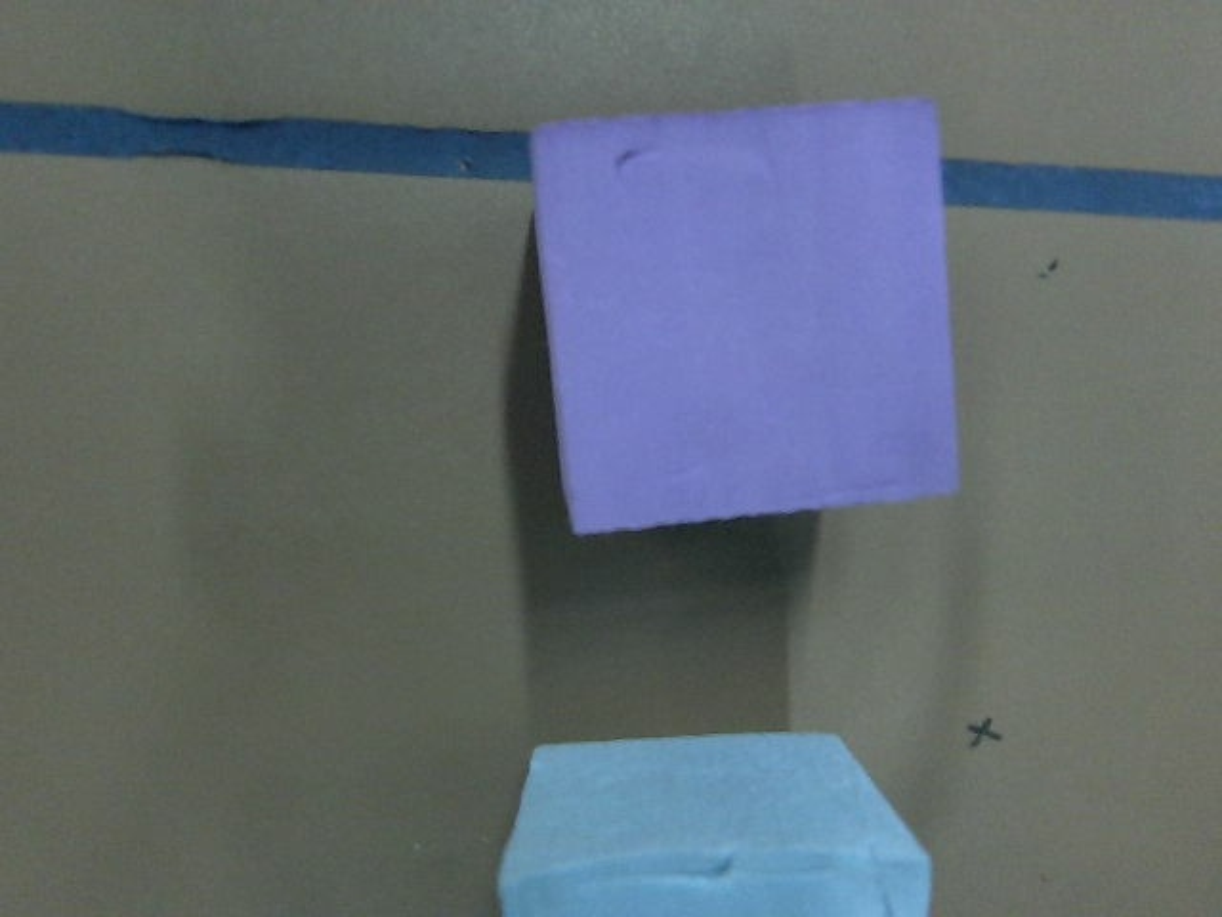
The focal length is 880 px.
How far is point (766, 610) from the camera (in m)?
0.195
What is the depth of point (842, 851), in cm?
13.7
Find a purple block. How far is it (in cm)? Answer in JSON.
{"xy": [745, 318], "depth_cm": 12.8}
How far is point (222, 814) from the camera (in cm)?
18.7
